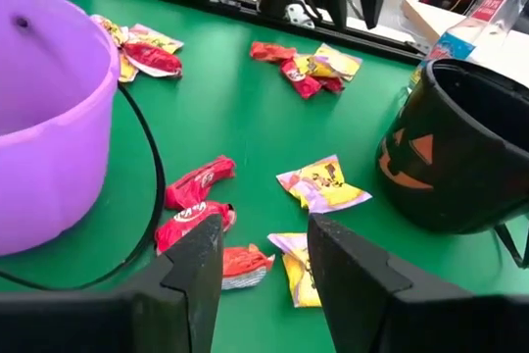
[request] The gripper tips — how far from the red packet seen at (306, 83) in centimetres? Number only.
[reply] 41.0
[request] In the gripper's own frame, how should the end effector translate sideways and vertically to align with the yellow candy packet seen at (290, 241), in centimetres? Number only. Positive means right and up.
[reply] (3.7, -9.9)
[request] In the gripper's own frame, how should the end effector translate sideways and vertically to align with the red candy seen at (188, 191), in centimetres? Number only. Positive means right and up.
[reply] (-5.5, -6.2)
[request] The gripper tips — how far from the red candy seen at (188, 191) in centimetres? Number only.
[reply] 19.4
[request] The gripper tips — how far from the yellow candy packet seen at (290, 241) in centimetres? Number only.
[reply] 18.3
